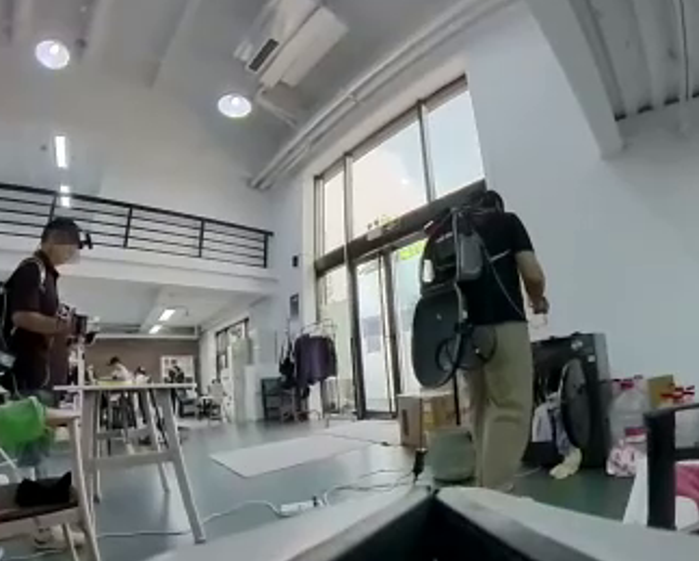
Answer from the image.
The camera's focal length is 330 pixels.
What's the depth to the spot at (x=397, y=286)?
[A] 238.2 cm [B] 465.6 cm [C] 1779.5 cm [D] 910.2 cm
[B] 465.6 cm

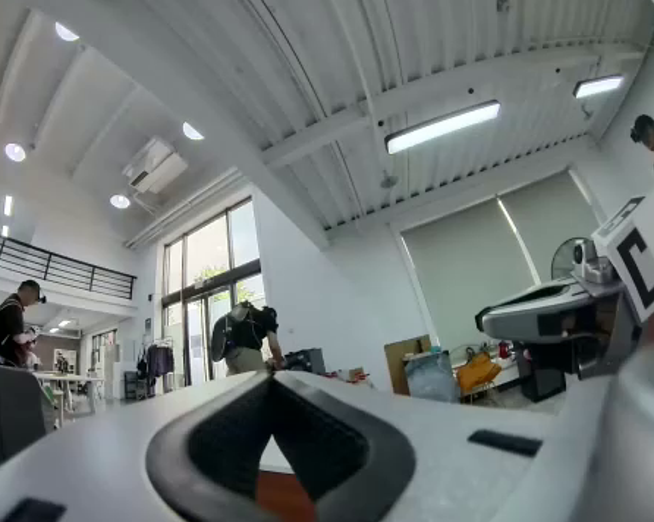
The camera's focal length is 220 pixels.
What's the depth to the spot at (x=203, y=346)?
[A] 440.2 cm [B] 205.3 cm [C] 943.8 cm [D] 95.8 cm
[A] 440.2 cm

